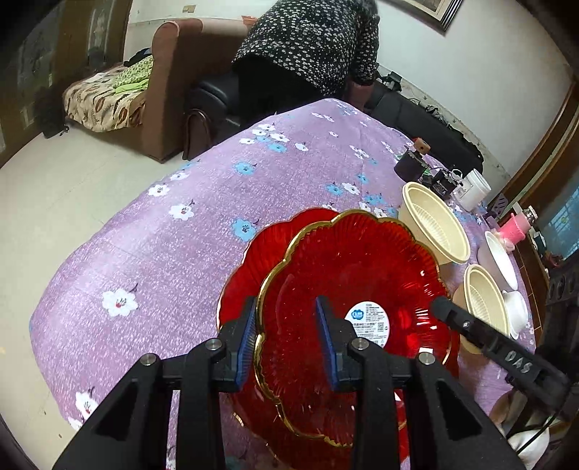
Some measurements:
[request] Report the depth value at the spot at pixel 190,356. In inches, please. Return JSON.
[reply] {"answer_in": 2.7}
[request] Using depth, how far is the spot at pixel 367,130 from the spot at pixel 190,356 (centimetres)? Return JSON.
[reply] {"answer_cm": 61.0}
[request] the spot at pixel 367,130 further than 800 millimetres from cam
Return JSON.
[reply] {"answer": false}
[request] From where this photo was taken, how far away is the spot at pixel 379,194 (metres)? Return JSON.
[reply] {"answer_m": 0.322}
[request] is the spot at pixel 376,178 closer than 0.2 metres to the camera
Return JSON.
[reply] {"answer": false}
